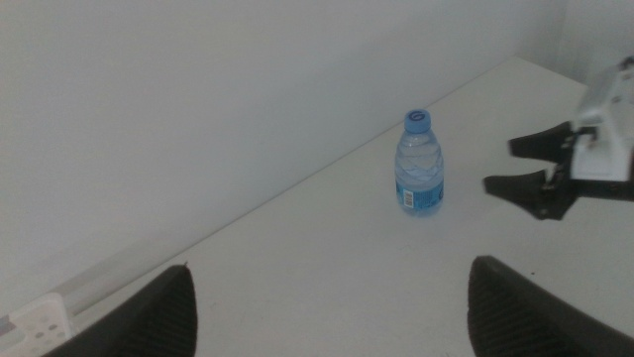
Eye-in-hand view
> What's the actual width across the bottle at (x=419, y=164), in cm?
Maybe 6.4 cm.
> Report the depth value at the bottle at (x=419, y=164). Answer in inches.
About 22.5 in from the camera.
